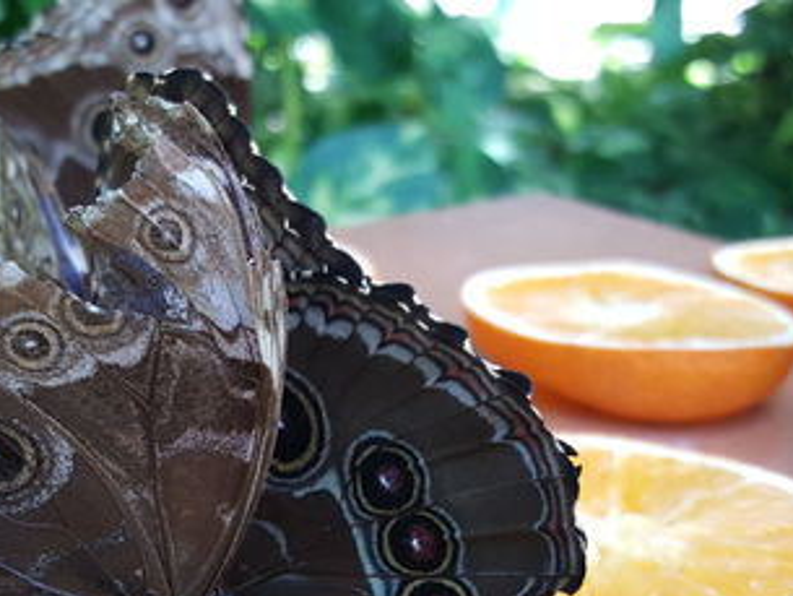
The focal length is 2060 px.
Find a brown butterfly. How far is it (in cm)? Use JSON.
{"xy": [167, 446], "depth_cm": 29.9}
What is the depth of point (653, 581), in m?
0.376
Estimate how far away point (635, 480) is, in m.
0.410
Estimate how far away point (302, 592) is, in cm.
32.6
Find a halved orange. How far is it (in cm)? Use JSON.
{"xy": [705, 584], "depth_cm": 37.4}
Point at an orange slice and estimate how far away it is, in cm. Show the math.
Pixel: (633, 337)
Opposite edges: (466, 311), (791, 363)
Apparent span = √((791 − 466)² + (363 − 311)²) = 329 px
Physical span ≈ 7.9 cm
Distance from the camera = focal length × physical span / apparent span = 2060 × 7.9 / 329 = 49.5 cm
